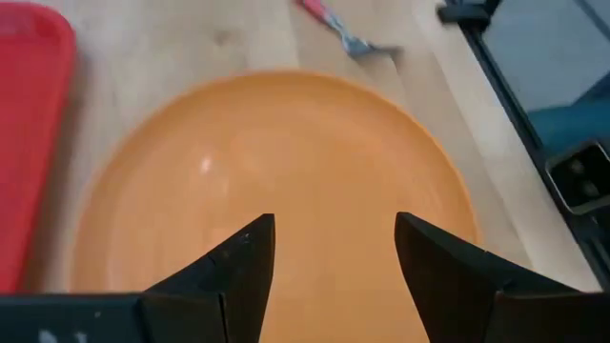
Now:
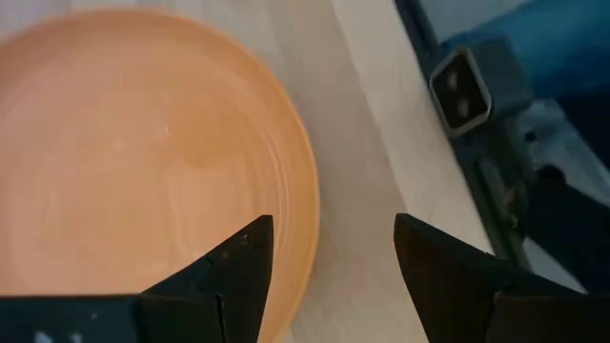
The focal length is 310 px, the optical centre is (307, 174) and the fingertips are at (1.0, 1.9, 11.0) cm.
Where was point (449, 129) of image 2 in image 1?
[566, 206]
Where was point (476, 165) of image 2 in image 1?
[590, 242]
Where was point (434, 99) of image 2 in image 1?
[549, 182]
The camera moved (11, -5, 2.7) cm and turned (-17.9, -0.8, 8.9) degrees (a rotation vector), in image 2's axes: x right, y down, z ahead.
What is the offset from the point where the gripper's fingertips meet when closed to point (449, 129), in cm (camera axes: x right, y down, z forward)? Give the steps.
Same point in image 1: (566, 206)
Lens distortion: small
With the camera's turn undone = (566, 206) rotated by (17.9, 0.8, -8.9) degrees = (578, 65)
Parallax in x = 578 - 449 = 129 px
Pixels from centre = 578 - 307 = 271 px
Depth = (focal length * move right - pixels from centre * move ahead) / parallax = (310 * 11 - 271 * 2.7) / 129 = (3410 - 731.7) / 129 = 2678.3 / 129 = 20.8 cm
Right of the camera = (x - centre x) * depth / focal length = (449 - 307) * 20.8 / 310 = 9.5 cm
Down from the camera = (y - centre y) * depth / focal length = (129 - 174) * 20.8 / 310 = -3.0 cm
From the fingertips = (right, down, depth) - fingertips = (9.5, -3.0, 20.8) - (1.0, 1.9, 11.0) = (8.5, -4.9, 9.8) cm
Would closing now pinch that exact spot? no
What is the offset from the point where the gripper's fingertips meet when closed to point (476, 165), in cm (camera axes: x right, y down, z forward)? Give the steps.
Same point in image 1: (590, 242)
Lens distortion: small
With the camera's turn undone = (590, 242) rotated by (17.9, 0.8, -8.9) degrees = (599, 99)
Parallax in x = 599 - 476 = 123 px
Pixels from centre = 599 - 307 = 292 px
Depth = (focal length * move right - pixels from centre * move ahead) / parallax = (310 * 11 - 292 * 2.7) / 123 = (3410 - 788.4) / 123 = 2621.6 / 123 = 21.3 cm
Right of the camera = (x - centre x) * depth / focal length = (476 - 307) * 21.3 / 310 = 11.6 cm
Down from the camera = (y - centre y) * depth / focal length = (165 - 174) * 21.3 / 310 = -0.6 cm
From the fingertips = (right, down, depth) - fingertips = (11.6, -0.6, 21.3) - (1.0, 1.9, 11.0) = (10.6, -2.5, 10.3) cm
Would closing now pinch that exact spot? no
